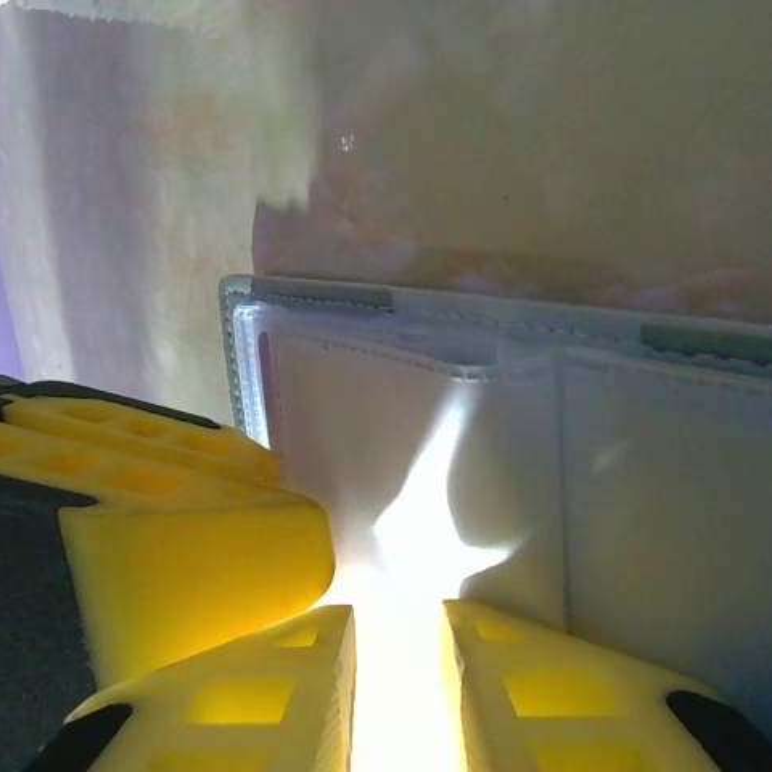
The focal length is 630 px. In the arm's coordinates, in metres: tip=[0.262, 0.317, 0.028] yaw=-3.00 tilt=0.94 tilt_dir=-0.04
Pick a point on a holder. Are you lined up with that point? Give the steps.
Holder: at (721, 483)
Where the gripper would land if it went straight down: (444, 609)
Offset right in the image: about 0.037 m
Offset up in the image: about 0.034 m
Image right, in the arm's axes = (cos(yaw), sin(yaw)) = (cos(-3.00), sin(-3.00)) = (-0.990, -0.141)
Image up, in the arm's axes = (-sin(yaw), cos(yaw)) = (0.141, -0.990)
Move = offset right * image right + offset up * image up = 0.037 * (-0.990, -0.141) + 0.034 * (0.141, -0.990) = (-0.032, -0.039) m
New position = tip + move = (0.262, 0.317) + (-0.032, -0.039) = (0.230, 0.278) m
Length of the move = sqrt((-0.032)^2 + (-0.039)^2) = 0.050 m
Lined up (within 0.02 m)? 0.050 >= 0.02, so no
